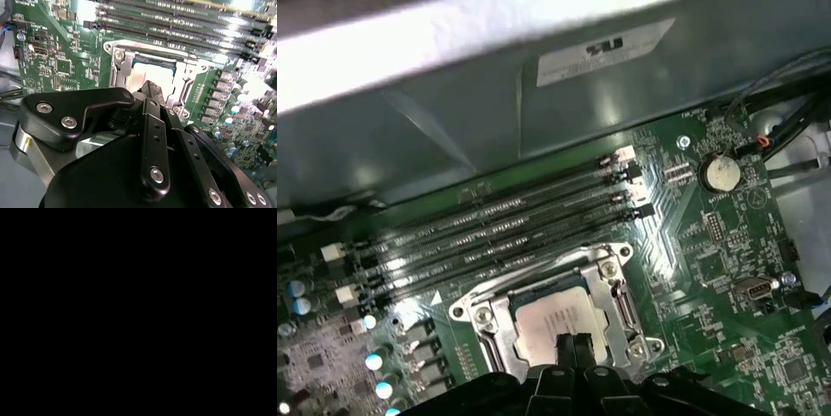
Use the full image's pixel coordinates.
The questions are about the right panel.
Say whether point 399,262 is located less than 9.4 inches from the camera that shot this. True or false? True
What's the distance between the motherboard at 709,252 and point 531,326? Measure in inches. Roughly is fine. 4 inches
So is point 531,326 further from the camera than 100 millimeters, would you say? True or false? True
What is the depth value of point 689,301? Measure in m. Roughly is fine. 0.19 meters
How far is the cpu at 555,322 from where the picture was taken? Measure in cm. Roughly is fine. 18 centimeters
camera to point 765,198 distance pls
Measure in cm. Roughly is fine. 20 centimeters
